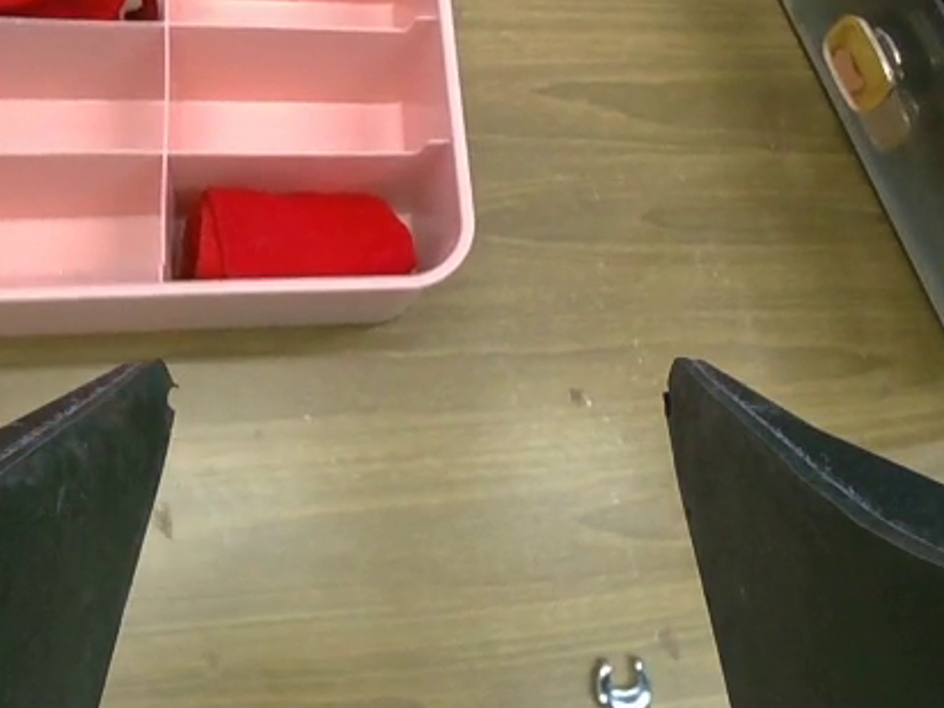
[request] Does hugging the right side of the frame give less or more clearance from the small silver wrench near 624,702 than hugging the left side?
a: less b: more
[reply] a
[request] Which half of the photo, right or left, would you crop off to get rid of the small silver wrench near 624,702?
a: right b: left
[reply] a
